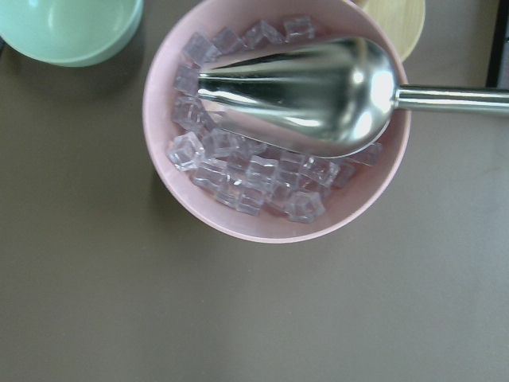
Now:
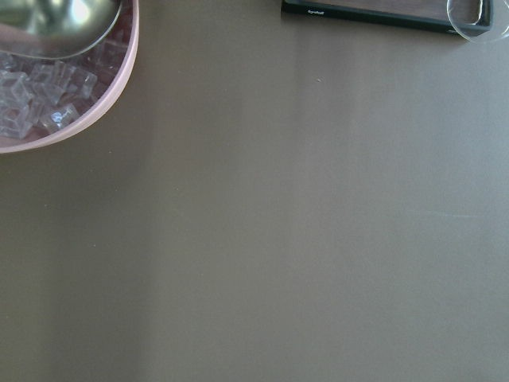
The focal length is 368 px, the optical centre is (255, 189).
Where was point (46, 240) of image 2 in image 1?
[256, 306]
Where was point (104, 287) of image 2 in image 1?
[305, 356]
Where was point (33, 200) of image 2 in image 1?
[248, 267]
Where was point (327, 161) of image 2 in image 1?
out of view
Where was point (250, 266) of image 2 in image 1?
[443, 350]
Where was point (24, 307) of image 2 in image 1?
[230, 367]
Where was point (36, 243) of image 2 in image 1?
[247, 308]
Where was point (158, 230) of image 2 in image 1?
[359, 306]
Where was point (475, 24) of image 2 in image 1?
out of view
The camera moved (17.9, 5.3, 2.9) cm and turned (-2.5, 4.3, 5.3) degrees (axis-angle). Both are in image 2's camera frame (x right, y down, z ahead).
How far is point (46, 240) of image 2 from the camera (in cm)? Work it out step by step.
Match in image 1: (256, 306)
Lens distortion: small
Without the rotation = (256, 306) rotated by (2.5, -4.3, -5.3) degrees = (238, 289)
Parallax in x = 238 − 46 = 192 px
Pixels from centre = 238 − 255 = -17 px
Depth = (focal length × move right − pixels from centre × move ahead) / parallax = (368 × 17.9 − (-17) × 2.9) / 192 = (6587.2 − (-49.3)) / 192 = 6636.5 / 192 = 34.6 cm
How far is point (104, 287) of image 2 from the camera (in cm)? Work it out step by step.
Match in image 1: (305, 356)
Lens distortion: small
Without the rotation = (305, 356) rotated by (2.5, -4.3, -5.3) degrees = (291, 332)
Parallax in x = 291 − 104 = 187 px
Pixels from centre = 291 − 255 = 36 px
Depth = (focal length × move right − pixels from centre × move ahead) / parallax = (368 × 17.9 − 36 × 2.9) / 187 = (6587.2 − 104.4) / 187 = 6482.8 / 187 = 34.7 cm
